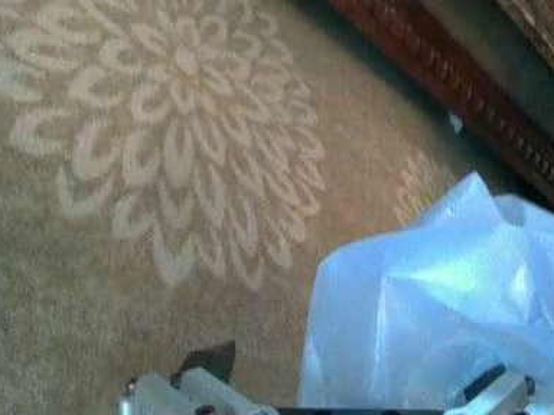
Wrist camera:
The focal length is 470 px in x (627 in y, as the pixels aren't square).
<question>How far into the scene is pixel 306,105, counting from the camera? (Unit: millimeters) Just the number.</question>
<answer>719</answer>
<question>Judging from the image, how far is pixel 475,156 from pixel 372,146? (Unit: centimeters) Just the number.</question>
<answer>42.9</answer>
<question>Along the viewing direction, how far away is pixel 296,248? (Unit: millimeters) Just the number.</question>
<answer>585</answer>
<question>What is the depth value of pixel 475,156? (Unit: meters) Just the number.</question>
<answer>1.095</answer>
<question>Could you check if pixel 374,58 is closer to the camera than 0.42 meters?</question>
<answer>nope</answer>
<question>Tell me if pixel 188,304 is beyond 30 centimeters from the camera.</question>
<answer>yep</answer>
